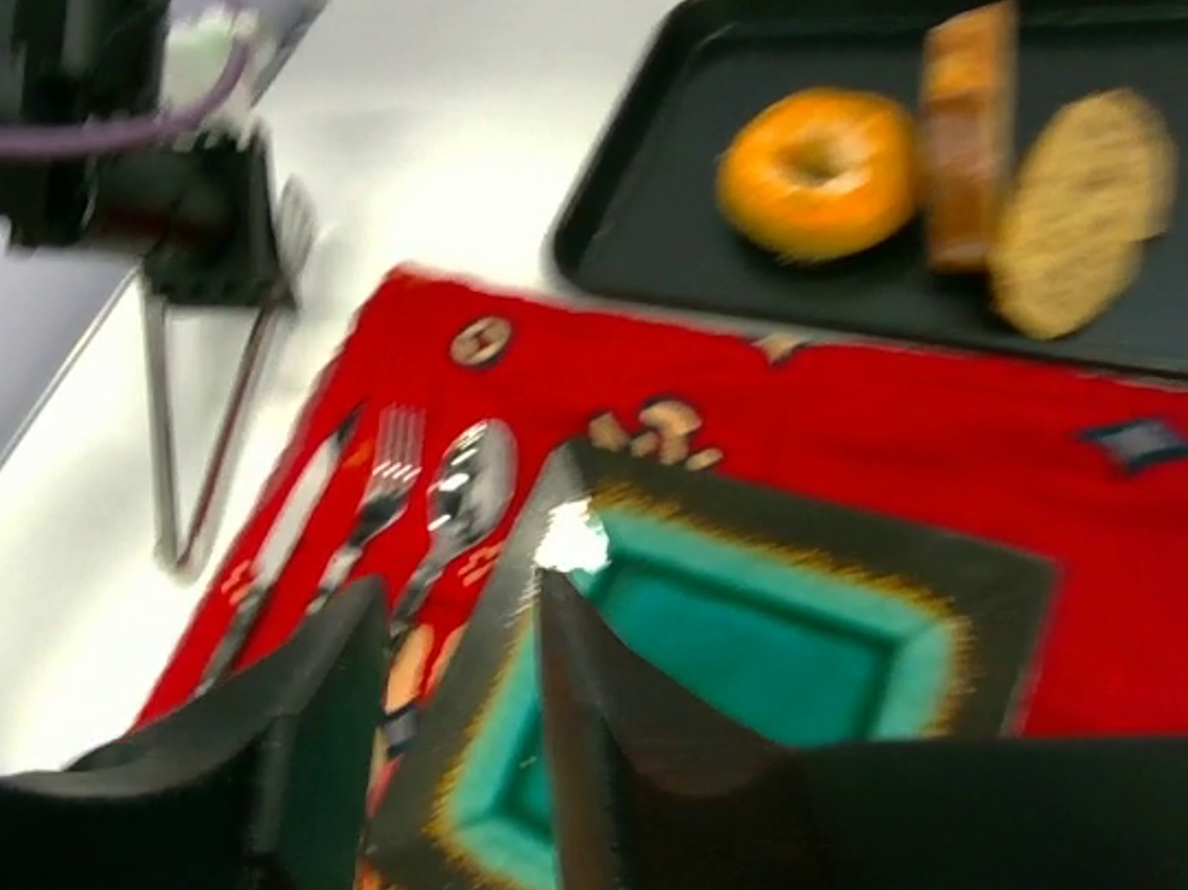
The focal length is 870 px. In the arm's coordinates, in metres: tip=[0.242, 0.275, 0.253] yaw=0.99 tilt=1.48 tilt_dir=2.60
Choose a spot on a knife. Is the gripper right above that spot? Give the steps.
Knife: pixel (283, 531)
Where the gripper would land: (714, 843)
Error right in the image ≈ -0.204 m
Error up in the image ≈ 0.176 m
Image right, in the arm's axes = (cos(yaw), sin(yaw)) = (cos(0.99), sin(0.99)) = (0.549, 0.836)
Image up, in the arm's axes = (-sin(yaw), cos(yaw)) = (-0.836, 0.549)
Move = error right · image right + error up · image up = -0.204 · (0.549, 0.836) + 0.176 · (-0.836, 0.549) = (-0.259, -0.074) m
New position = tip + move = (0.242, 0.275) + (-0.259, -0.074) = (-0.017, 0.201) m
Length of the move = √((-0.259)² + (-0.074)²) = 0.269 m
Lined up (within 0.02 m)? 0.269 ≥ 0.02, so no
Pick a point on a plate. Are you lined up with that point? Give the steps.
Plate: pixel (825, 623)
Where the gripper would land: (714, 843)
Error right in the image ≈ 0.054 m
Error up in the image ≈ 0.074 m
Image right, in the arm's axes = (cos(yaw), sin(yaw)) = (cos(0.99), sin(0.99)) = (0.549, 0.836)
Image up, in the arm's axes = (-sin(yaw), cos(yaw)) = (-0.836, 0.549)
Move = error right · image right + error up · image up = 0.054 · (0.549, 0.836) + 0.074 · (-0.836, 0.549) = (-0.032, 0.086) m
New position = tip + move = (0.242, 0.275) + (-0.032, 0.086) = (0.210, 0.361) m
Length of the move = √((-0.032)² + 0.086²) = 0.092 m
Lined up (within 0.02 m)? 0.092 ≥ 0.02, so no
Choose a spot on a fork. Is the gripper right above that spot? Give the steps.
Fork: pixel (395, 470)
Where the gripper would land: (714, 843)
Error right in the image ≈ -0.135 m
Error up in the image ≈ 0.195 m
Image right, in the arm's axes = (cos(yaw), sin(yaw)) = (cos(0.99), sin(0.99)) = (0.549, 0.836)
Image up, in the arm's axes = (-sin(yaw), cos(yaw)) = (-0.836, 0.549)
Move = error right · image right + error up · image up = -0.135 · (0.549, 0.836) + 0.195 · (-0.836, 0.549) = (-0.237, -0.006) m
New position = tip + move = (0.242, 0.275) + (-0.237, -0.006) = (0.005, 0.269) m
Length of the move = √((-0.237)² + (-0.006)²) = 0.237 m
Lined up (within 0.02 m)? 0.237 ≥ 0.02, so no
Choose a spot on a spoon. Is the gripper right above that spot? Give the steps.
Spoon: pixel (474, 485)
Where the gripper would land: (714, 843)
Error right in the image ≈ -0.087 m
Error up in the image ≈ 0.167 m
Image right, in the arm's axes = (cos(yaw), sin(yaw)) = (cos(0.99), sin(0.99)) = (0.549, 0.836)
Image up, in the arm's axes = (-sin(yaw), cos(yaw)) = (-0.836, 0.549)
Move = error right · image right + error up · image up = -0.087 · (0.549, 0.836) + 0.167 · (-0.836, 0.549) = (-0.187, 0.019) m
New position = tip + move = (0.242, 0.275) + (-0.187, 0.019) = (0.055, 0.294) m
Length of the move = √((-0.187)² + 0.019²) = 0.188 m
Lined up (within 0.02 m)? 0.188 ≥ 0.02, so no
